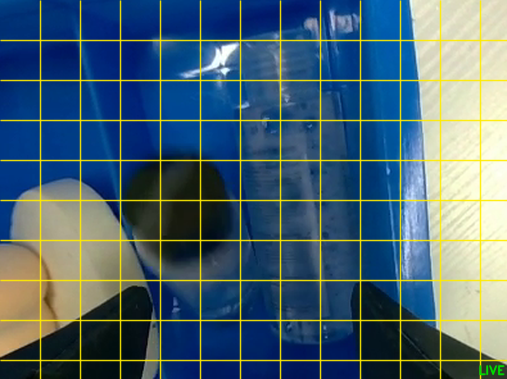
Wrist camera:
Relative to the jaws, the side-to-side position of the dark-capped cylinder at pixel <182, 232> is 2.1 cm to the left.
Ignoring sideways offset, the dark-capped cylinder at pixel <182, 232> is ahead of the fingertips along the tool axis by 2.0 cm.
